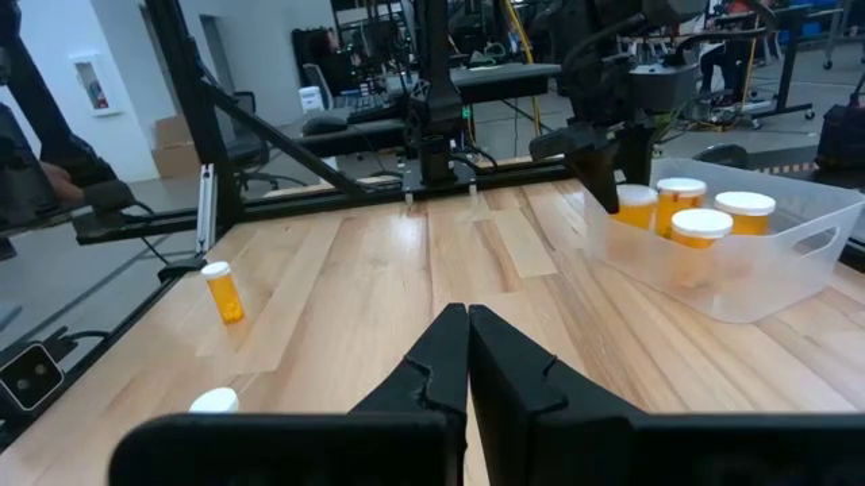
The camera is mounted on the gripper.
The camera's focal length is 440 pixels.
Q1. Using a heat-style depth colormap where near is light and far is dark, would the bottle @ (218, 270) or the round white cap @ (223, 398) be the lighter patch? Answer the round white cap @ (223, 398) or the bottle @ (218, 270).
Options: the round white cap | the bottle
A1. the round white cap

Q2. From the camera's view, if a tape measure were pulled out from the gripper to reach the round white cap @ (223, 398), which way would it extend, left or right?
Options: left | right
A2. left

Q3. Which direction should the round white cap @ (223, 398) be pushed, toward the camera or away from the camera, so it ends up the same distance from the lens as the bottle @ (218, 270)?
Options: toward the camera | away from the camera
A3. away from the camera

